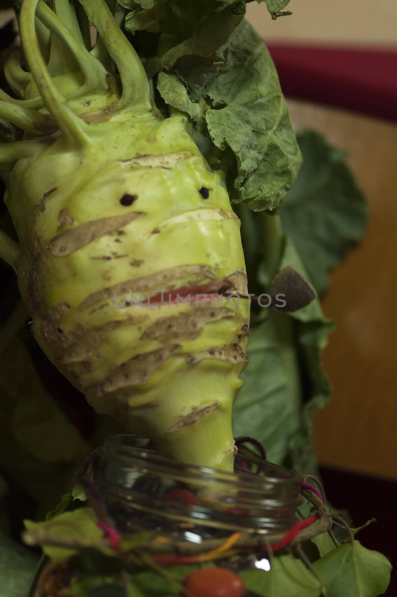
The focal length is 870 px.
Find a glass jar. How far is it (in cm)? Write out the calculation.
Pixel: (205, 494)
Opposite edges: (94, 479), (295, 510)
Apparent size = sqrt((295 - 94)^2 + (510 - 479)^2) = 203 px
True size: about 7.0 cm
Depth = focal length * true size / apparent size = 870 * 7.0 / 203 = 30.0 cm
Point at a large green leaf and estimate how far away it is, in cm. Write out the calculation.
Pixel: (285, 380)
Opposite edges: (278, 462), (290, 240)
Apparent size = sqrt((290 - 278)^2 + (462 - 240)^2) = 222 px
True size: about 11.8 cm
Depth = focal length * true size / apparent size = 870 * 11.8 / 222 = 46.2 cm
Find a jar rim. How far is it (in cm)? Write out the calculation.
Pixel: (195, 471)
Opposite edges: (101, 447), (301, 483)
Apparent size = sqrt((301 - 101)^2 + (483 - 447)^2) = 203 px
True size: about 7.0 cm
Depth = focal length * true size / apparent size = 870 * 7.0 / 203 = 30.0 cm
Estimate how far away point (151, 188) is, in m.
0.317
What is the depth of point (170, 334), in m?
0.314
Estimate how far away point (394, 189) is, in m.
0.591
